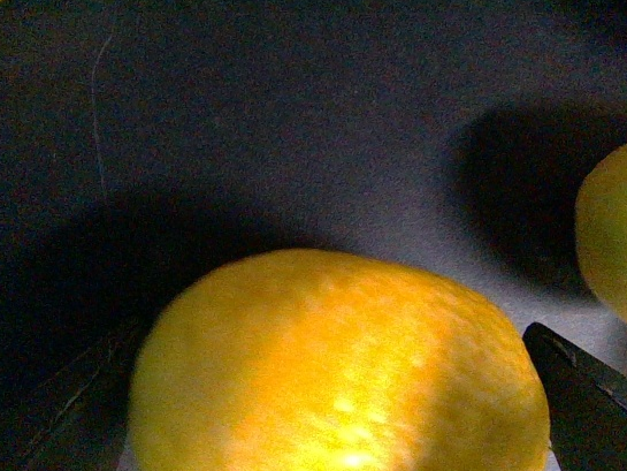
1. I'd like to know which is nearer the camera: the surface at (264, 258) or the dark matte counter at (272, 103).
the surface at (264, 258)
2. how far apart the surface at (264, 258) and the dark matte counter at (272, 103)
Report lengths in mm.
53 mm
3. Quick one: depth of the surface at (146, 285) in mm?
112 mm
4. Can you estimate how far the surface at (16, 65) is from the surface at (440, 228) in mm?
118 mm
